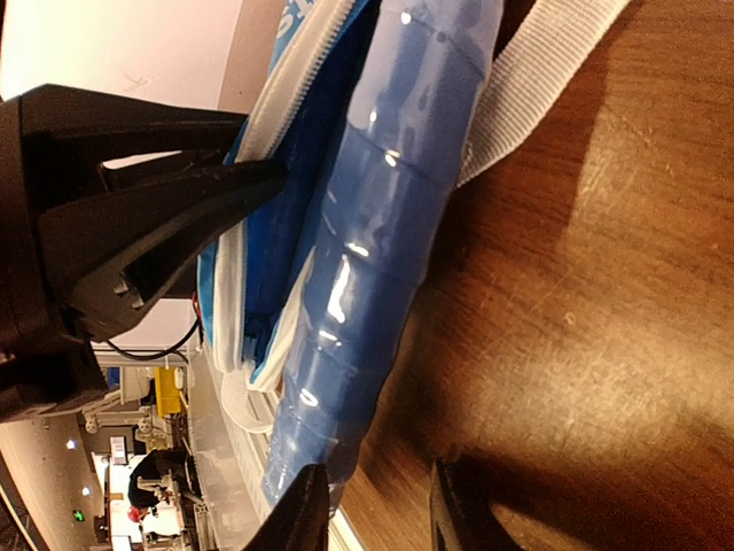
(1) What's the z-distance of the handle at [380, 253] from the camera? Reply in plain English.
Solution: Measured from the camera, the handle at [380, 253] is 3.0 inches away.
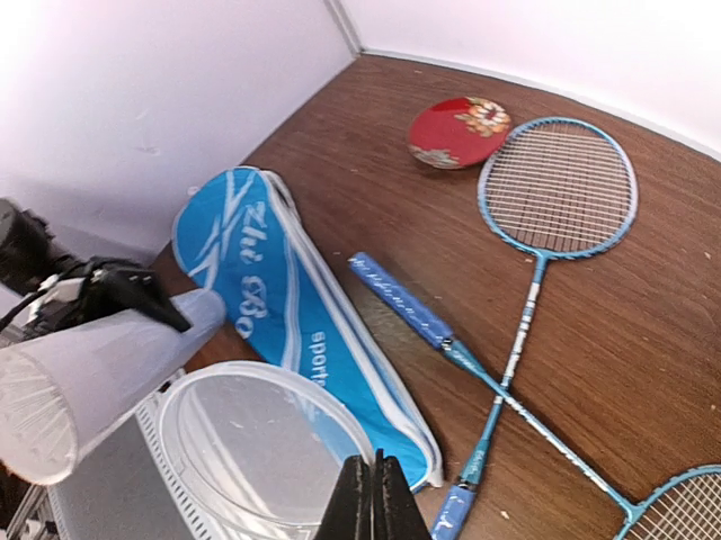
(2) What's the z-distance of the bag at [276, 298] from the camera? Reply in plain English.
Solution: Measured from the camera, the bag at [276, 298] is 20.0 inches away.
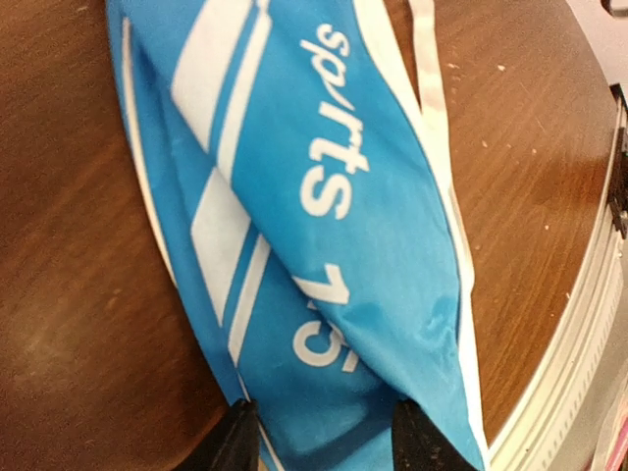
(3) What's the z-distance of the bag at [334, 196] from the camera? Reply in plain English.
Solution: Measured from the camera, the bag at [334, 196] is 4.0 inches away.
